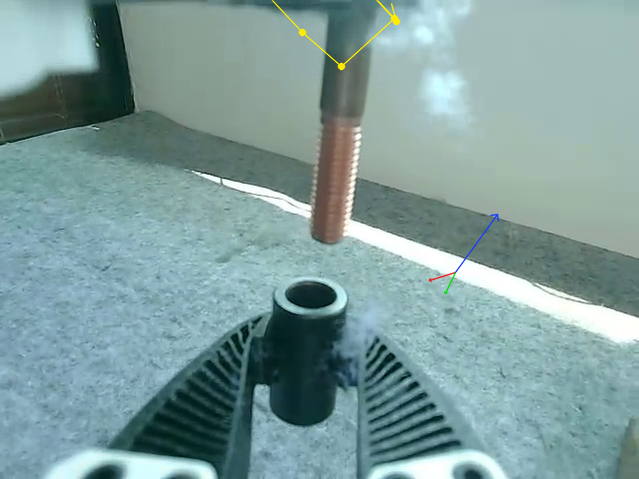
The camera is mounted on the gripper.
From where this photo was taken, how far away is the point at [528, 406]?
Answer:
The estimated depth of the point at [528, 406] from the camera is 26.9 cm.
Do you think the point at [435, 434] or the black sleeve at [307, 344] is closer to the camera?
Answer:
For the point at [435, 434] versus the black sleeve at [307, 344], closer to the camera is the point at [435, 434].
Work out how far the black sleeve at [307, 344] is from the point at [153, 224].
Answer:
The 3D distance between the black sleeve at [307, 344] and the point at [153, 224] comes to 37.1 cm.
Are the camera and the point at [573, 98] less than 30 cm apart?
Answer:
No
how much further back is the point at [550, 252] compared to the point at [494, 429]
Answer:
The depth gap between the point at [494, 429] and the farther point at [550, 252] is 16.5 cm.
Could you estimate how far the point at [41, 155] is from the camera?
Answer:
Relative to the camera, the point at [41, 155] sits at a depth of 57.2 cm.
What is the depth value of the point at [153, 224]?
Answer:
The distance from the camera to the point at [153, 224] is 43.3 cm.
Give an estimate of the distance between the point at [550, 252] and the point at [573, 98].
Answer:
The distance separating the point at [550, 252] and the point at [573, 98] is roughly 13.8 cm.
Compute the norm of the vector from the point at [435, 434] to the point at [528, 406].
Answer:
From the point at [435, 434] to the point at [528, 406] it is 21.9 cm.
